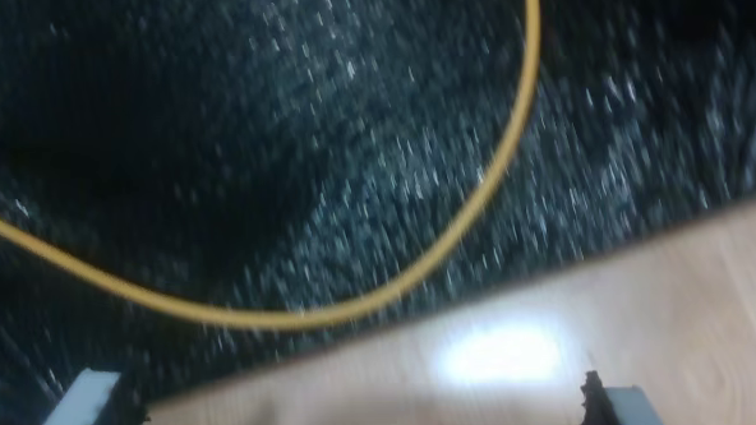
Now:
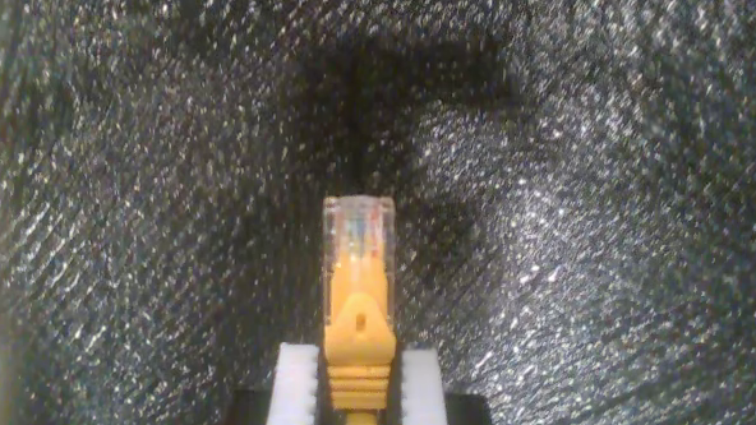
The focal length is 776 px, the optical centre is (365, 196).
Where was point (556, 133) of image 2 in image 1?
out of view
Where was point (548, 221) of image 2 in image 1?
out of view
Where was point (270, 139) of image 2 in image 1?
out of view
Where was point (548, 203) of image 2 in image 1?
out of view
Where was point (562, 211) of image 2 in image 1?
out of view
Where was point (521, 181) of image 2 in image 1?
out of view
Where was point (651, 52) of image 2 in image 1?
out of view
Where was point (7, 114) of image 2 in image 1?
out of view
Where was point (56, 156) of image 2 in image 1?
out of view
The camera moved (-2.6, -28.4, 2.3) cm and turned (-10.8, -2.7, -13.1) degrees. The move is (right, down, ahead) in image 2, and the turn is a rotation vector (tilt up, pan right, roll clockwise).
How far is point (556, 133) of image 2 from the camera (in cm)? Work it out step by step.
In image 1: out of view, so can't triangulate
Depth by eye ≈ 36.9 cm
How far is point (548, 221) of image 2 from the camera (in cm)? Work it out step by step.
In image 1: out of view, so can't triangulate
Depth by eye ≈ 36.8 cm
